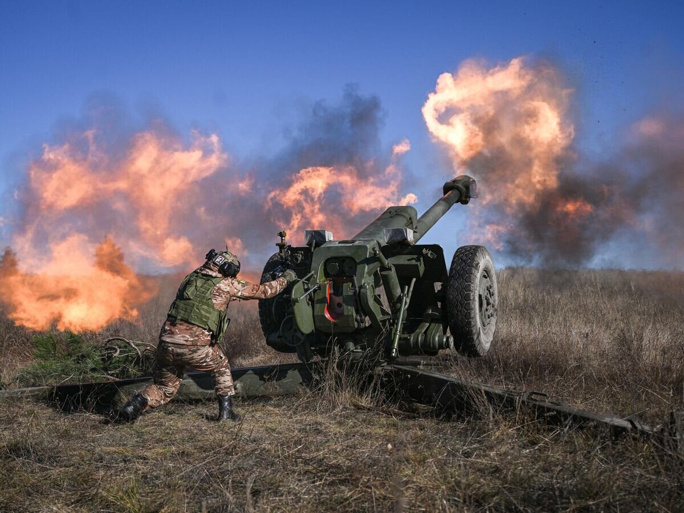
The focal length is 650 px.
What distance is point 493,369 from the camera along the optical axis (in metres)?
7.77

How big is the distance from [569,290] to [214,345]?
9.31m

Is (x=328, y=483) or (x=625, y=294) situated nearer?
(x=328, y=483)

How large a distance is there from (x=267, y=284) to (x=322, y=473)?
8.73ft

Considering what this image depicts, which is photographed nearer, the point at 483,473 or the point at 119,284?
the point at 483,473

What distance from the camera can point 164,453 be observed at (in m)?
4.95

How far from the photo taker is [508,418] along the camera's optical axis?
5078mm

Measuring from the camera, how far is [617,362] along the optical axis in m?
7.20

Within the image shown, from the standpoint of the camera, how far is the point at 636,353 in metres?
7.30

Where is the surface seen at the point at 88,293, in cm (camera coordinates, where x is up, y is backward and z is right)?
(-63, -1104, -432)

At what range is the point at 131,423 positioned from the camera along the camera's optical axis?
6.07 metres

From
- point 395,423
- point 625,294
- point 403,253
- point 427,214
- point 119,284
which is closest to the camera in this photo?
point 395,423

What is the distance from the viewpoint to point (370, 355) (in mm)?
6570

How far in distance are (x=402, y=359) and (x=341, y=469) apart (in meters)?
4.51

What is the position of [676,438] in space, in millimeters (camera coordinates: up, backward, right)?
(-1098, -3922, 2022)

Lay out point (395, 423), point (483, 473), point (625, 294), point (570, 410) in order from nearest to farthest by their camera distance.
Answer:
point (483, 473) < point (570, 410) < point (395, 423) < point (625, 294)

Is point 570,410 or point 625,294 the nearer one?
point 570,410

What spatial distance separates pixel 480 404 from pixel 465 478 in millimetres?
1513

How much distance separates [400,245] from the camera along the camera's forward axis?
7176 mm

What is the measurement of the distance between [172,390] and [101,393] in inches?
35.1

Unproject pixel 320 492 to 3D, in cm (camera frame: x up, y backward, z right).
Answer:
(-140, -385, -13)

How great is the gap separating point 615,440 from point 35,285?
33.2 ft

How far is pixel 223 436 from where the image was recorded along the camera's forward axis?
5133 millimetres
